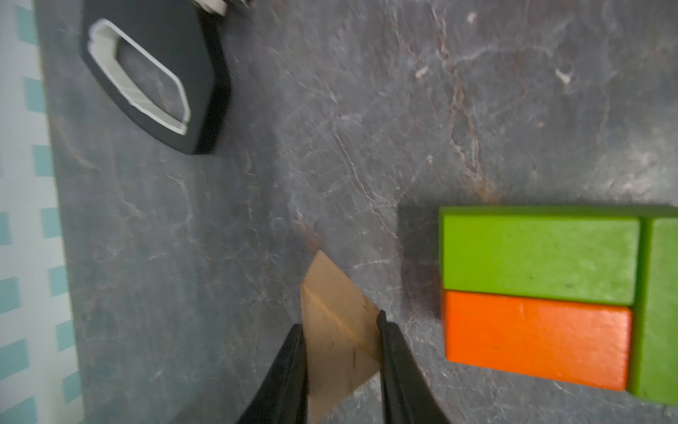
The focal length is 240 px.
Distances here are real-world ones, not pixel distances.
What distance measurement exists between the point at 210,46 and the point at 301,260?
0.131m

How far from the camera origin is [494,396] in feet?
0.413

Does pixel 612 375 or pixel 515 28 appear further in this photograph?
pixel 515 28

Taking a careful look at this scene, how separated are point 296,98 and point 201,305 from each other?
0.164m

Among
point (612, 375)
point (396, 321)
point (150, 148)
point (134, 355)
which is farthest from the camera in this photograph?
point (134, 355)

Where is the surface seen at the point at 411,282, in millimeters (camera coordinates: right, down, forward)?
(39, 40, 133)

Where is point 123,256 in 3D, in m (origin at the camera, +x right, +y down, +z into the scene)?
(-0.196, 0.042, 0.211)

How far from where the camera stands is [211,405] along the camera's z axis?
19.5 centimetres

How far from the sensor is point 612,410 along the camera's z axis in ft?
0.362

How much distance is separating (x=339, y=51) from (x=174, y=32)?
10.0cm

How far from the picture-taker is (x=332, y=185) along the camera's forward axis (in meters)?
0.142

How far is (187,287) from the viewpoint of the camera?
190 mm

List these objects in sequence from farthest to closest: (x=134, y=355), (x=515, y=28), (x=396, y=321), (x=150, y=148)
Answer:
(x=134, y=355) > (x=150, y=148) > (x=396, y=321) > (x=515, y=28)

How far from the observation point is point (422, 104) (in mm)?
122

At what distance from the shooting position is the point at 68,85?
0.213 m

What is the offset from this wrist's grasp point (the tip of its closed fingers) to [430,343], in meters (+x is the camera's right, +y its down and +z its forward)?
(0.050, 0.022, 0.038)

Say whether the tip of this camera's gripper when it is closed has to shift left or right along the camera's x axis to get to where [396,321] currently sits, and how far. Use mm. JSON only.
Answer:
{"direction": "right", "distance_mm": 31}

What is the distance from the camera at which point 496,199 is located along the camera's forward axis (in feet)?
0.381

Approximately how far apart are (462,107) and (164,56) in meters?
0.178

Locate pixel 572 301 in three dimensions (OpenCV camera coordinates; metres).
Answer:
(0.085, 0.033, 0.088)

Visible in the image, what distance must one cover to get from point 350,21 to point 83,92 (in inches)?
9.60

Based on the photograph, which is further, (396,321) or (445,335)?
(396,321)

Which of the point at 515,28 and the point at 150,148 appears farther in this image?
the point at 150,148

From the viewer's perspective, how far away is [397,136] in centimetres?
12.8

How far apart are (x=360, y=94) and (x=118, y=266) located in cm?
25.5

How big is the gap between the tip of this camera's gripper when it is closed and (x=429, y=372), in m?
0.075

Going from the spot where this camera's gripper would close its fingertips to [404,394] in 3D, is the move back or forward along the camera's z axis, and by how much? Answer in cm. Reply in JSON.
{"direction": "back", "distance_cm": 3.4}
